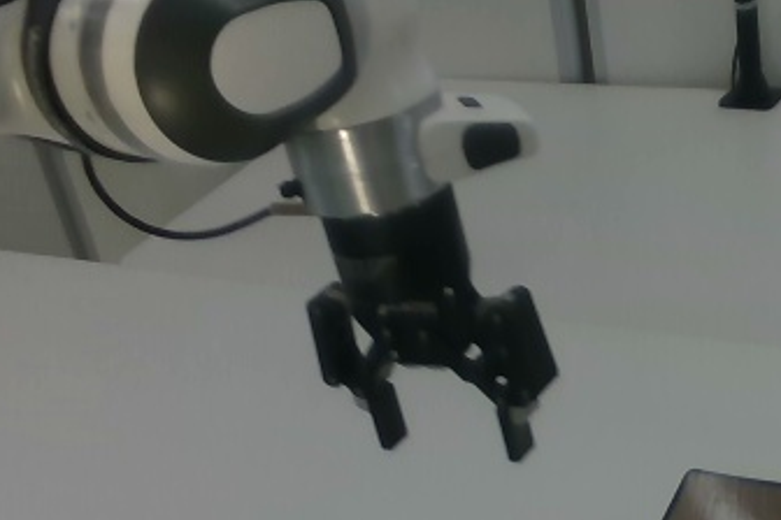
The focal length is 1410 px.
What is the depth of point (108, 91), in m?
0.640
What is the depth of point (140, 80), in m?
0.621
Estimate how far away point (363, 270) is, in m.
0.757
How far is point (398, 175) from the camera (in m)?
0.726
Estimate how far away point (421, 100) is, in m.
0.725
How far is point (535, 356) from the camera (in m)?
0.793
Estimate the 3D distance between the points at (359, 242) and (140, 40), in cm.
17.0
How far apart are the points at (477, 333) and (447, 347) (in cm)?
3.0
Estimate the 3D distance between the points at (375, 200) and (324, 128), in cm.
4.5
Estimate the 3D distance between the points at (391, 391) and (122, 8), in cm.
30.2
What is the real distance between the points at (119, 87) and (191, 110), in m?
0.035
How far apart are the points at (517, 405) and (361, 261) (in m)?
0.121
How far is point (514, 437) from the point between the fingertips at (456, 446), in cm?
5.2
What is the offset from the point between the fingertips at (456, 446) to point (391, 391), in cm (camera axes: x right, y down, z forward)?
-4.1, -3.4, 1.2
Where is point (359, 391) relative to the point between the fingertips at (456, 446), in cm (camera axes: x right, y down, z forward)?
-5.8, -3.4, -0.6
